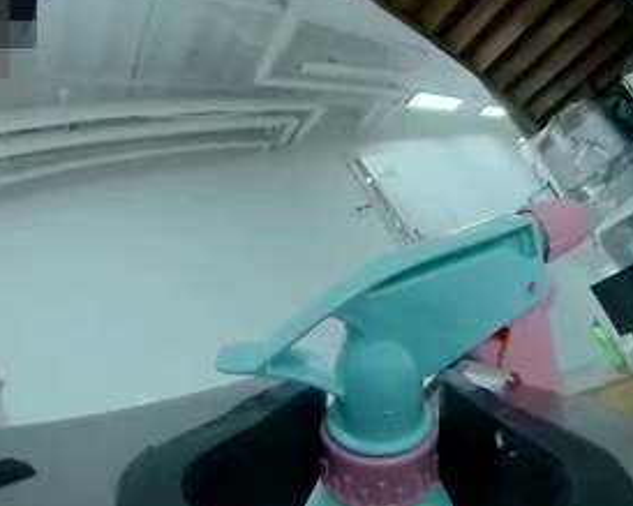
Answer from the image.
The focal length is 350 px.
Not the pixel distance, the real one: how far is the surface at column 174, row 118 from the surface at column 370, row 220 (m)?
1.69 m
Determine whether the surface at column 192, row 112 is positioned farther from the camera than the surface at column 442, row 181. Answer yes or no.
no
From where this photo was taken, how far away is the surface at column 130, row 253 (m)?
1.90 m
